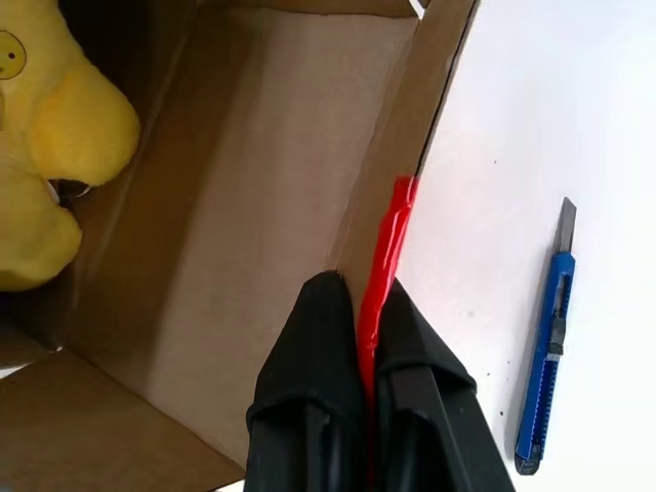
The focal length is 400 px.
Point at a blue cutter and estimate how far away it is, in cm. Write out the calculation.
Pixel: (543, 369)
Opposite edges: (536, 335), (563, 340)
Apparent span = sqrt((563 - 536)^2 + (340 - 335)^2) = 27 px
Physical span ≈ 1.6 cm
Distance from the camera = focal length * physical span / apparent span = 400 * 1.6 / 27 = 23.7 cm
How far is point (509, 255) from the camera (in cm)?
23.0
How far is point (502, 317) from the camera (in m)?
0.228
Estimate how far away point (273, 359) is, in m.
0.063
